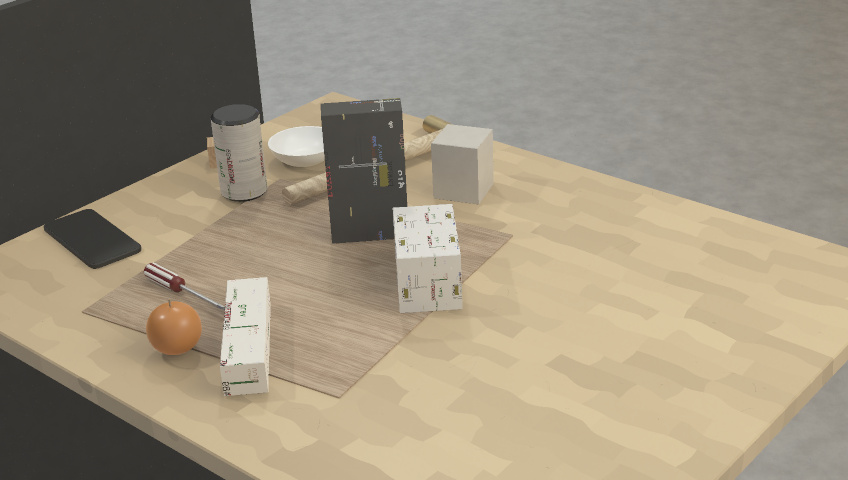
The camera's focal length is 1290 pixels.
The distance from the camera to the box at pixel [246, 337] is 1.42 metres.
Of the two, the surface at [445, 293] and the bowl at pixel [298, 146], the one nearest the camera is the surface at [445, 293].
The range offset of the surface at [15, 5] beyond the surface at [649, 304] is 0.33 metres.
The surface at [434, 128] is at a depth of 1.95 metres.
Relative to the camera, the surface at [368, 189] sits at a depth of 1.65 metres.
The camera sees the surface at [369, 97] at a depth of 4.35 metres.
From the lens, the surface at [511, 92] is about 4.34 metres away.
